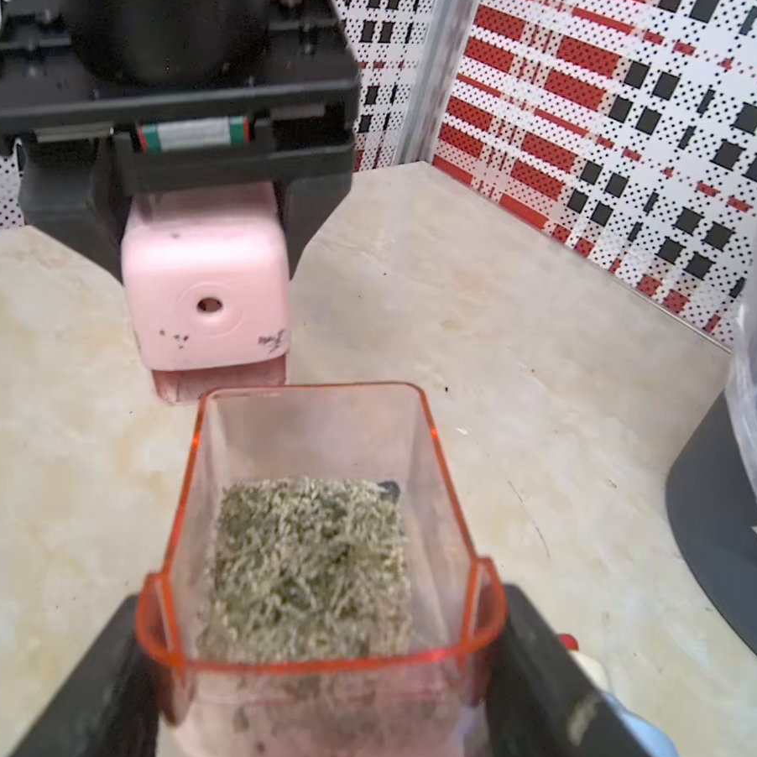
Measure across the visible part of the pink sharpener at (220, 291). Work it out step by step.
Real size ≈ 5.2 cm
Edge pixels: (127, 303), (288, 283)
Size in the image = √((288 - 127)² + (303 - 283)²) = 162 px
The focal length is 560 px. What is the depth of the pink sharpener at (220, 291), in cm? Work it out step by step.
Distance = focal length · real size / size in the image = 560 · 5.2 / 162 = 18.0 cm
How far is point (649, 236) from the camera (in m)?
0.62
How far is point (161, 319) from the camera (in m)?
0.19
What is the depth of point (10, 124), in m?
0.15
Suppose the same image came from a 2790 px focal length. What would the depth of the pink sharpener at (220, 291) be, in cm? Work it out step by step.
Distance = focal length · real size / size in the image = 2790 · 5.2 / 162 = 89.6 cm
